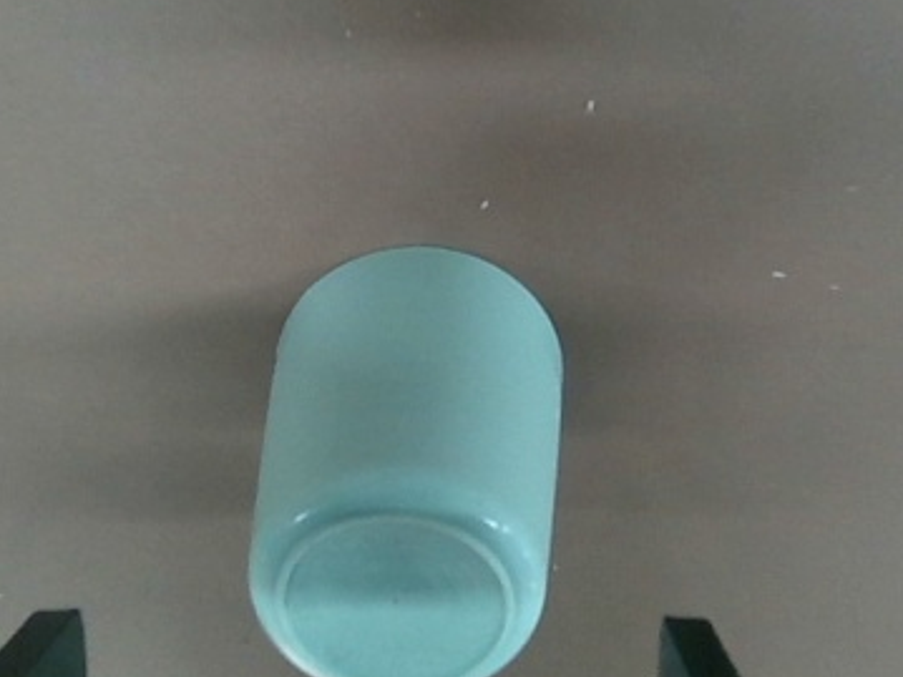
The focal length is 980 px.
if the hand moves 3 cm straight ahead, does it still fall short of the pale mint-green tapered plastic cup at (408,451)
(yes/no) no
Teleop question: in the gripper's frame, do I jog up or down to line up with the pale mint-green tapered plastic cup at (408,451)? up
